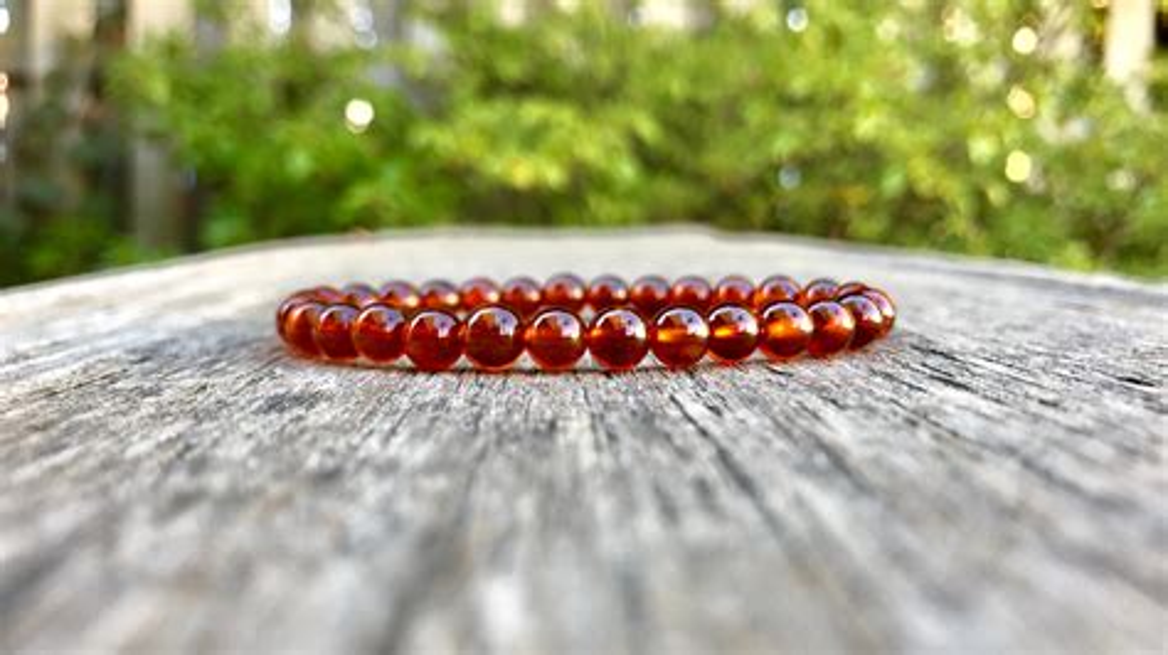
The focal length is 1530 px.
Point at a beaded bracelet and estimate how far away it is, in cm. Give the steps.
Pixel: (567, 328)
Edges: (277, 323), (893, 318)
Apparent size = √((893 − 277)² + (323 − 318)²) = 616 px
Real size ≈ 6.9 cm
Depth = focal length × real size / apparent size = 1530 × 6.9 / 616 = 17.1 cm
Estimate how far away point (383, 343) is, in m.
0.17
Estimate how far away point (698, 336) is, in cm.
16.5
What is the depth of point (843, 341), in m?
0.17
